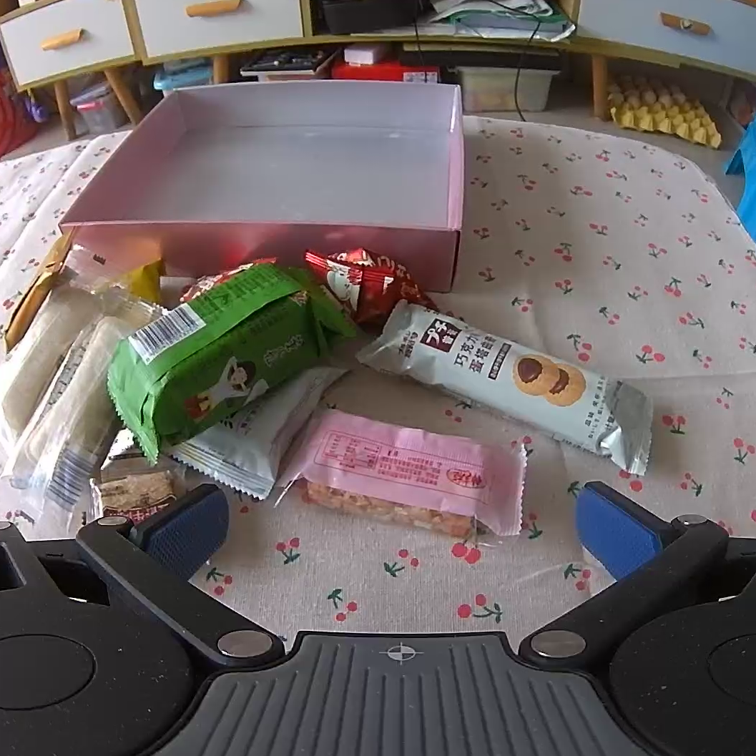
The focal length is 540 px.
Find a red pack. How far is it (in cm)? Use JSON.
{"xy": [367, 281], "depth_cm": 25.6}
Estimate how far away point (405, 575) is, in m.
0.207
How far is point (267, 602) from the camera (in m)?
0.198
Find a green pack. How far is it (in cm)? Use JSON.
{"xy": [217, 360], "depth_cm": 20.9}
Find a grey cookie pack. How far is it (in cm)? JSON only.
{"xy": [510, 378], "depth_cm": 23.7}
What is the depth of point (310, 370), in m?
0.251
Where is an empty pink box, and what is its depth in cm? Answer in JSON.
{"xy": [302, 152], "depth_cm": 39.8}
